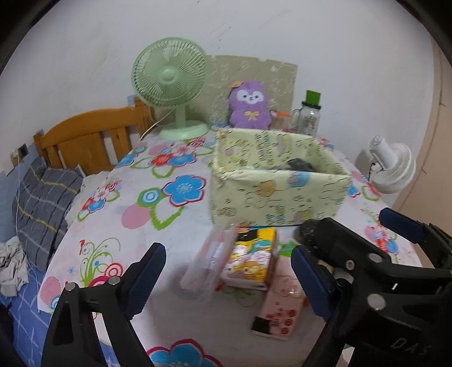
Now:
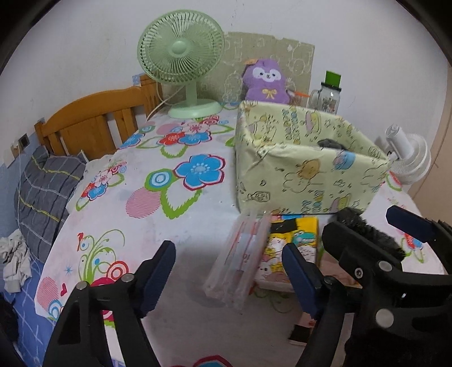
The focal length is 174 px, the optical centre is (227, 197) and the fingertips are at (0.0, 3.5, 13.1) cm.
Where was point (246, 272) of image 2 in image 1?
[213, 271]
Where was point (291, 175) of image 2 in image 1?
[251, 193]
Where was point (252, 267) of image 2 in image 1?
[218, 267]
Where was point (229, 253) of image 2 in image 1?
[201, 256]
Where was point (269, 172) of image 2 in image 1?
[232, 192]
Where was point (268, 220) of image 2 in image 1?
[235, 231]
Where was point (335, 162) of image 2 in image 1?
[290, 181]
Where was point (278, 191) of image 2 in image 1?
[242, 207]
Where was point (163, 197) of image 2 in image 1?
[153, 212]
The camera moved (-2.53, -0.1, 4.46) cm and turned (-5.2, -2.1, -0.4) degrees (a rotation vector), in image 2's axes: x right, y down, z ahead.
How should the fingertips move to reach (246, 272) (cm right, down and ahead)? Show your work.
In image 1: (213, 271)
Lens distortion: small
Corrected for the turn = (213, 271) rotated by (5.2, 2.1, 0.4) degrees = (219, 253)
Parallax in x = 219 − 246 = -27 px
Pixels from centre = 219 − 227 = -8 px
Depth = (focal length × move right − pixels from centre × move ahead) / parallax = (174 × (-2.53) − (-8) × 4.46) / (-27) = (-440.22 − (-35.68)) / (-27) = -404.54 / (-27) = 15.0 cm
Right of the camera ≈ 1.7 cm
Down from the camera ≈ 7.0 cm
Offset = (right, down, depth) − fingertips = (1.7, 7.0, 15.0) − (0.0, 3.5, 13.1) = (1.7, 3.5, 1.9) cm
Is that point where the fingertips would close? no
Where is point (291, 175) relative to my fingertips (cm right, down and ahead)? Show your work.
In image 1: (251, 193)
Lens distortion: too large to triangulate
Depth by eye ≈ 15.8 cm
Right of the camera ≈ 6.1 cm
Down from the camera ≈ -2.1 cm
Offset = (right, down, depth) − fingertips = (6.1, -2.1, 15.8) − (0.0, 3.5, 13.1) = (6.1, -5.6, 2.7) cm
Is that point where the fingertips would close? no
